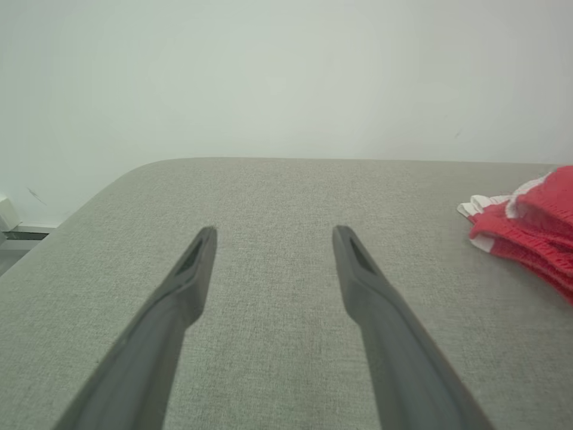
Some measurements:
I want to know how far the spot at pixel <180, 100> is from the camera.
(a) 16.1 centimetres
(b) 25.0 centimetres
(c) 60.9 centimetres
(d) 39.1 centimetres
(c)

Which is more close to camera, the spot at pixel <6, 364> or the spot at pixel <22, 261>?
(a) the spot at pixel <22, 261>
(b) the spot at pixel <6, 364>
(b)

From the camera's point of view, which is nearer: the spot at pixel <241, 275> or the spot at pixel <515, 153>?
(a) the spot at pixel <515, 153>
(b) the spot at pixel <241, 275>
(b)

Judge whether the spot at pixel <279, 122> lies more than 100 centimetres away from the camera.
(a) Yes
(b) No
(b)

